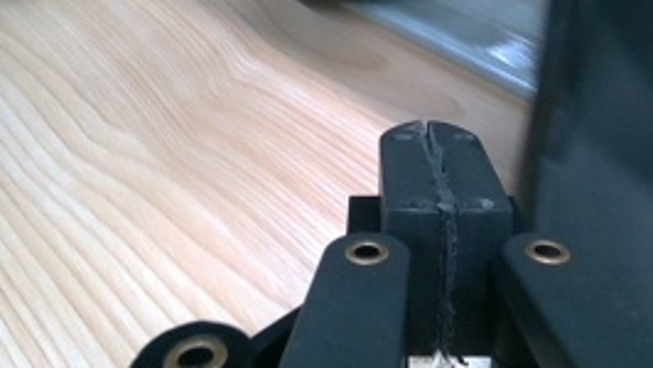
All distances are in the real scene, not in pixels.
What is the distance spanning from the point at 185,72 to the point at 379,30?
91 millimetres

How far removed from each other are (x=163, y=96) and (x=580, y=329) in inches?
8.70

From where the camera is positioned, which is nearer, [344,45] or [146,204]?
[146,204]

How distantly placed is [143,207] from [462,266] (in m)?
0.166

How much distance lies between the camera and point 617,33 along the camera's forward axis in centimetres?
20.1

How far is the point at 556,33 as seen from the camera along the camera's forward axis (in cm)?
20.7

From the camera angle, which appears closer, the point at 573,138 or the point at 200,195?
the point at 573,138

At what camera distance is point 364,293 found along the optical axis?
0.207 ft

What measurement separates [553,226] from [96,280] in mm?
161

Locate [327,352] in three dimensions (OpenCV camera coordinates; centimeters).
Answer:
(0.0, 1.7, 5.6)

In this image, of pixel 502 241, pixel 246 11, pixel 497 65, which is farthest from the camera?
pixel 246 11

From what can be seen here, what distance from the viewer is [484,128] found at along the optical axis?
20.0 cm

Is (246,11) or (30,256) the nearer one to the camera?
(30,256)

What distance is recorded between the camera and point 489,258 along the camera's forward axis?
2.90 inches

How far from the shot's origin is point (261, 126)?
0.733ft

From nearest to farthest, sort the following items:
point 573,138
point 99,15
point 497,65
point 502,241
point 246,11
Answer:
point 502,241
point 573,138
point 497,65
point 246,11
point 99,15

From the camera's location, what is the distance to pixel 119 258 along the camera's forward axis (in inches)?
8.09

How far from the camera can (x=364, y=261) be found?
0.068 metres

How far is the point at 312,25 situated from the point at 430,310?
19.6 cm

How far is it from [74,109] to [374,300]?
0.230 meters

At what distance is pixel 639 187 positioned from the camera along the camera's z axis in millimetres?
170

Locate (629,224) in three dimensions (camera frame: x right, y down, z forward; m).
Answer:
(0.098, 0.013, 0.165)

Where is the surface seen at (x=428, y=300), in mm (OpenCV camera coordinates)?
(15, 17, 77)
